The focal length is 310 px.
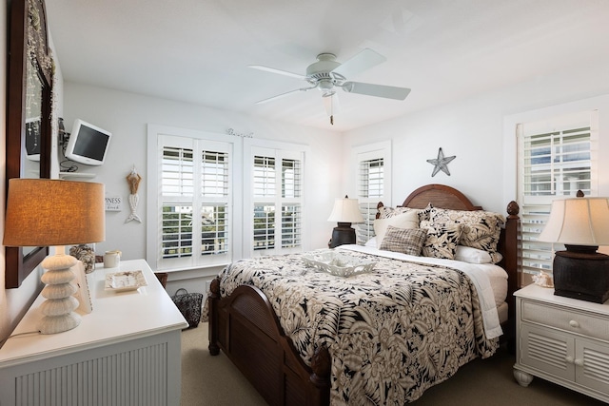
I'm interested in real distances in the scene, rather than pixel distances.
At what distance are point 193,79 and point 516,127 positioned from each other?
3136mm

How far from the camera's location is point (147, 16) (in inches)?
78.3

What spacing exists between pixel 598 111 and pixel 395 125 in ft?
6.78

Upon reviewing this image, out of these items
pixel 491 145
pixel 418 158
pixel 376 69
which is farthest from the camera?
pixel 418 158

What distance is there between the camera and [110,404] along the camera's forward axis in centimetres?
125

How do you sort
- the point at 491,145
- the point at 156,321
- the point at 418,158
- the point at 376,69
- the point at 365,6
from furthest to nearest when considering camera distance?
the point at 418,158, the point at 491,145, the point at 376,69, the point at 365,6, the point at 156,321

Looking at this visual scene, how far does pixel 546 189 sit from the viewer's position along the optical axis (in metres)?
2.84

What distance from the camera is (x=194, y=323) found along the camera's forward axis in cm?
335

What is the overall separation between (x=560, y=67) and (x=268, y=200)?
3.36 meters

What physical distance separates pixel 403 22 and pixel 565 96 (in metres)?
1.79

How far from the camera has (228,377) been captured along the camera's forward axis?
7.83ft

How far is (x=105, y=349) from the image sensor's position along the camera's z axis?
1.23m

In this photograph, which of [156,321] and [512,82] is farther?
[512,82]

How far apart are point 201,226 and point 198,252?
0.31m

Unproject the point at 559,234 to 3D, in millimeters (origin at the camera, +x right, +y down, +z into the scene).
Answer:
(1786, 220, 2191)

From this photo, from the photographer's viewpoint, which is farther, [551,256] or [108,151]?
[108,151]

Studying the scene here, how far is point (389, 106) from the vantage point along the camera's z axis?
3.78 m

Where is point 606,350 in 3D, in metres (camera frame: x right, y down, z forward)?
(1.87, 0.91, 1.94)

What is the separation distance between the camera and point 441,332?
6.64 ft

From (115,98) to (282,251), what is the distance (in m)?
2.72

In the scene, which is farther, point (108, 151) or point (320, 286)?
point (108, 151)

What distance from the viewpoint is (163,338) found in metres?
1.34

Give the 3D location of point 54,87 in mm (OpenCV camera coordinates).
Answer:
(-1717, -798, 2154)
